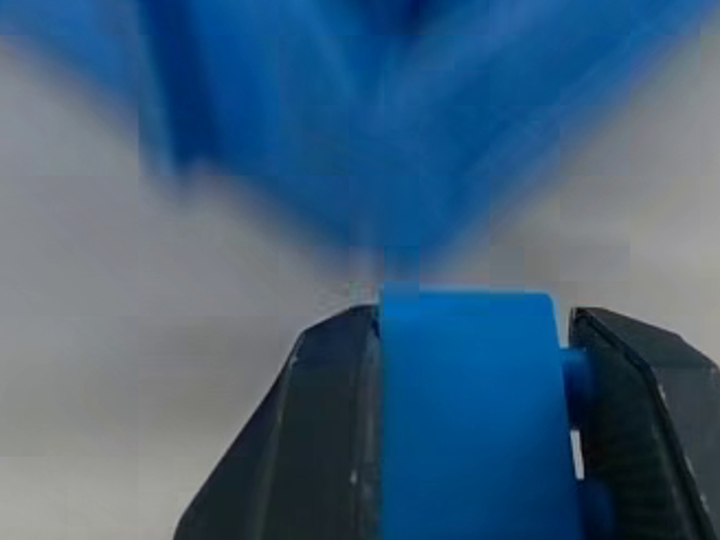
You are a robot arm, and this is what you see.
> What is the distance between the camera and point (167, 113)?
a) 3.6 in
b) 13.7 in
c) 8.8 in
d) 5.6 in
d)
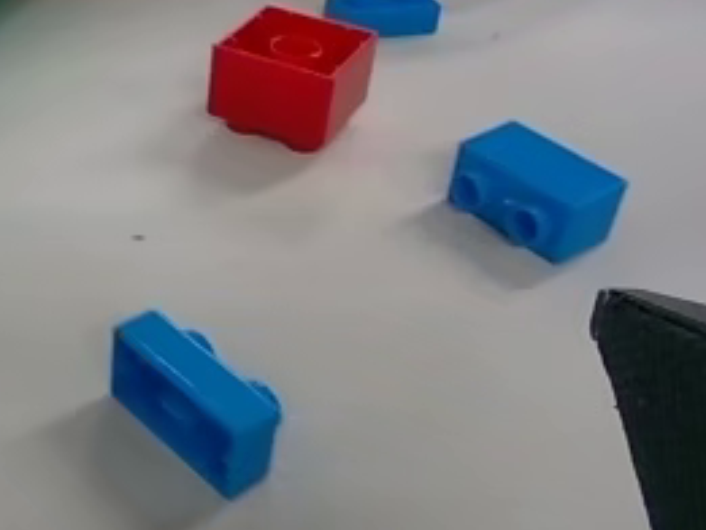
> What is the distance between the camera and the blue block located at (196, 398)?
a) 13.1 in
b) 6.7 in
b)
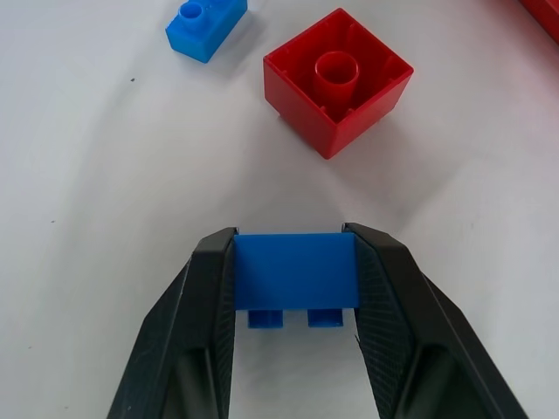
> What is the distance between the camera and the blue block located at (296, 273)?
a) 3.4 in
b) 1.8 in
a)
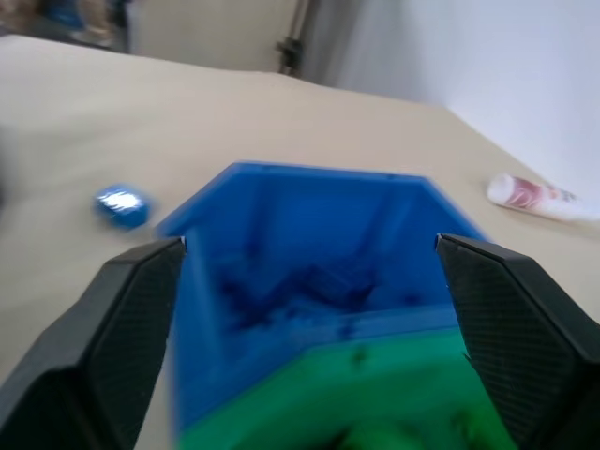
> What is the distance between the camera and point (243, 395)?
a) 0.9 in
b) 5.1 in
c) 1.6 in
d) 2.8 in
b)
